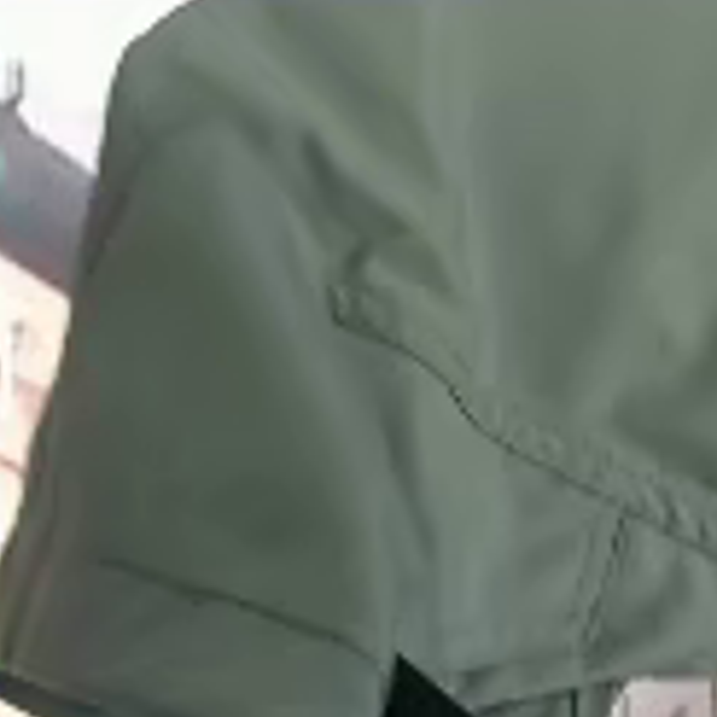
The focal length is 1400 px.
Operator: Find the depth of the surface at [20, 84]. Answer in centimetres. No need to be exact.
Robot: Somewhere near 26 cm.
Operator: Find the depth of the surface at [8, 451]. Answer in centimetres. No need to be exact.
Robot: Somewhere near 25 cm.
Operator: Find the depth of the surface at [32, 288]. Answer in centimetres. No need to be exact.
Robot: Somewhere near 26 cm.
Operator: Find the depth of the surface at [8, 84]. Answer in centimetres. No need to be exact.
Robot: Somewhere near 26 cm.
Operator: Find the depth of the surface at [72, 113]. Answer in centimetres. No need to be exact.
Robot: Somewhere near 26 cm.
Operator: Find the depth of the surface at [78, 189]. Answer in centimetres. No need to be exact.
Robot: Somewhere near 26 cm.
